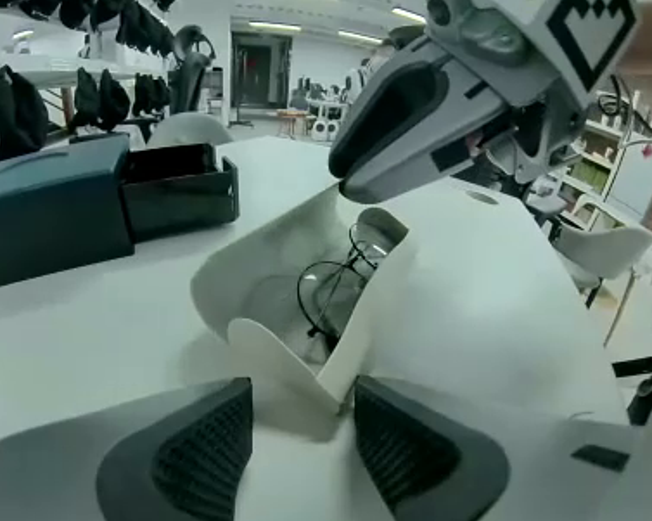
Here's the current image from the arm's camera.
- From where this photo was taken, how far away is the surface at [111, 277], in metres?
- 0.150 m
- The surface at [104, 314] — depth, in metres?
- 0.127 m
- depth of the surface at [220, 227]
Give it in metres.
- 0.222 m
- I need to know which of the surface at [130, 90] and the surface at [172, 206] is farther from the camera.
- the surface at [130, 90]
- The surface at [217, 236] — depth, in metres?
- 0.211 m
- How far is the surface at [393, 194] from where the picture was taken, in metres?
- 0.155 m
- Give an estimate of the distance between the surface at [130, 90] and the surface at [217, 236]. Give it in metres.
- 1.587 m
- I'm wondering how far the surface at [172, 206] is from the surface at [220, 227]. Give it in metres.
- 0.049 m
